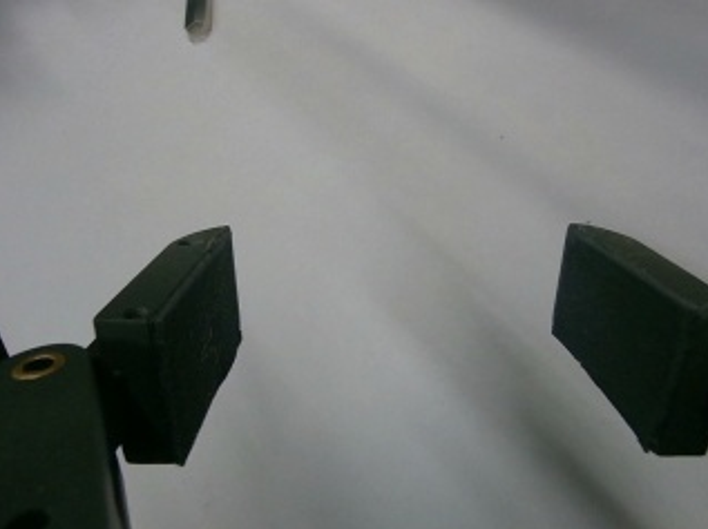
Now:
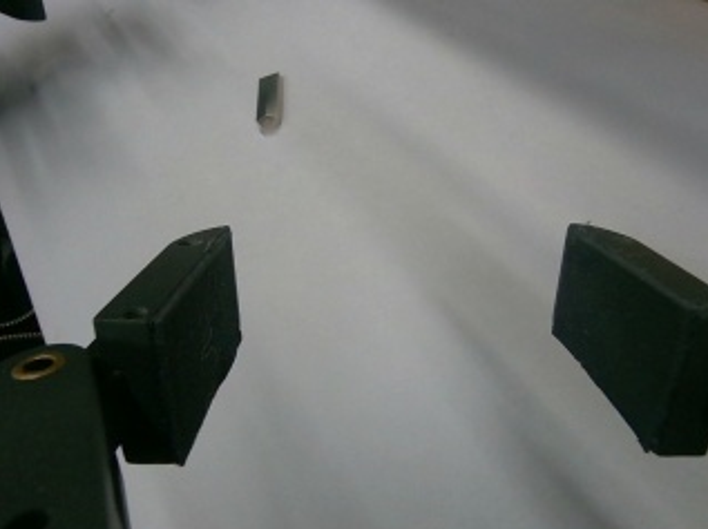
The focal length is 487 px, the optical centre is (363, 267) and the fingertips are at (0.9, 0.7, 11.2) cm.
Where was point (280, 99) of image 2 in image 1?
[209, 5]
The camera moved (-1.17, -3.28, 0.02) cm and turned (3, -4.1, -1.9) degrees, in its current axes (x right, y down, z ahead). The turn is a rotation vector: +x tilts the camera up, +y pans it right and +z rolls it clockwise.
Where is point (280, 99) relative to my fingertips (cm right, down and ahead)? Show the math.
Match in image 1: (209, 5)
Lens distortion: small
Without the rotation = (209, 5) rotated by (-3, 4.1, 1.9) degrees = (258, 37)
Disparity in y = 37 - 99 = -62 px
Pixels from centre = 37 - 267 = -230 px
Depth = (focal length * move down - pixels from centre * move ahead) / disparity = (487 * (-3.28) - (-230) * 0.02) / (-62) = (-1597.36 - (-4.6)) / (-62) = -1592.76 / (-62) = 25.7 cm
Right of the camera = (x - centre x) * depth / focal length = (280 - 363) * 25.7 / 487 = -4.4 cm
Down from the camera = (y - centre y) * depth / focal length = (99 - 267) * 25.7 / 487 = -8.9 cm
From the fingertips = (right, down, depth) - fingertips = (-4.4, -8.9, 25.7) - (0.9, 0.7, 11.2) = (-5.3, -9.6, 14.5) cm
Between the fingers? no
